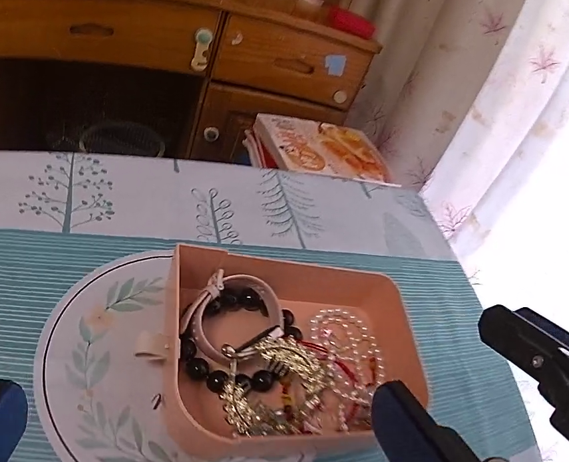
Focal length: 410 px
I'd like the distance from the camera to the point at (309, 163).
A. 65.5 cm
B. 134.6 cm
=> A
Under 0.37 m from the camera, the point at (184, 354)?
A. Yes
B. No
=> A
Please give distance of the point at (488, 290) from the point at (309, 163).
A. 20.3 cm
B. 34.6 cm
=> B
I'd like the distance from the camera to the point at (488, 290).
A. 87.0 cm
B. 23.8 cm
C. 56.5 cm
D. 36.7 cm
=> C
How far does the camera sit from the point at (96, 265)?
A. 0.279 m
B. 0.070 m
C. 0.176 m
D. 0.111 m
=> A
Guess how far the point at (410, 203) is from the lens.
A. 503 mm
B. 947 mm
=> A
